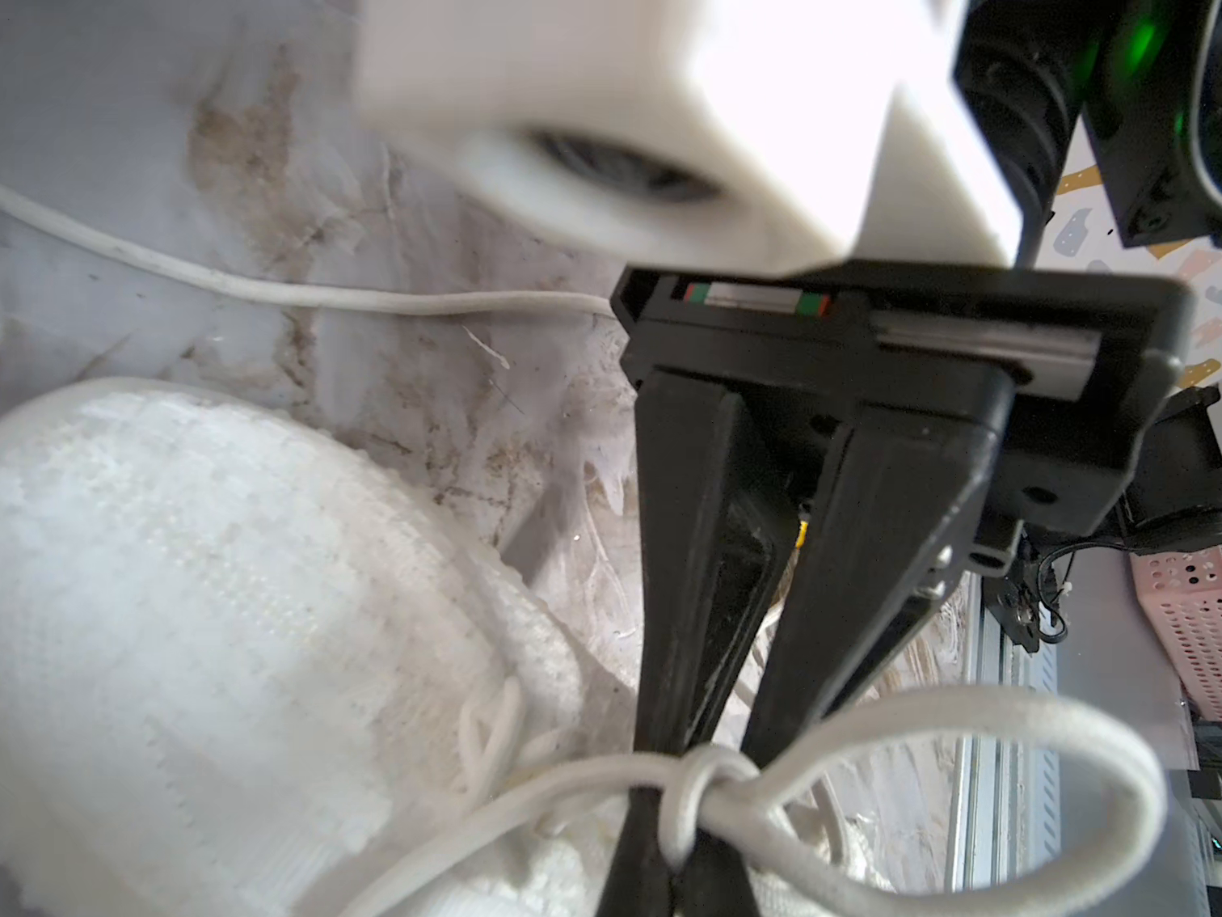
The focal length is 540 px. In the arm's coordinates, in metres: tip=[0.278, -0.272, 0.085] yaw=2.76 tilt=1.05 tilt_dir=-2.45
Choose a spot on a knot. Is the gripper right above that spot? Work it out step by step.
Knot: pixel (696, 773)
Going straight down, the gripper lands at: (677, 813)
Offset right in the picture: about -0.009 m, after correcting for the viewing angle (in raw pixels, the point is right of the landing spot)
Offset up in the picture: about 0.007 m
Picture right, in the arm's axes = (cos(yaw), sin(yaw)) = (cos(2.76), sin(2.76)) = (-0.928, 0.372)
Picture up, in the arm's axes = (-sin(yaw), cos(yaw)) = (-0.372, -0.928)
Move = offset right * picture right + offset up * picture up = -0.009 * (-0.928, 0.372) + 0.007 * (-0.372, -0.928) = (0.006, -0.010) m
Goal = tip + move = (0.278, -0.272) + (0.006, -0.010) = (0.284, -0.282) m
Distance to move = sqrt(0.006^2 + (-0.010)^2) = 0.012 m
Lined up (within 0.02 m)? 0.012 < 0.02, so yes
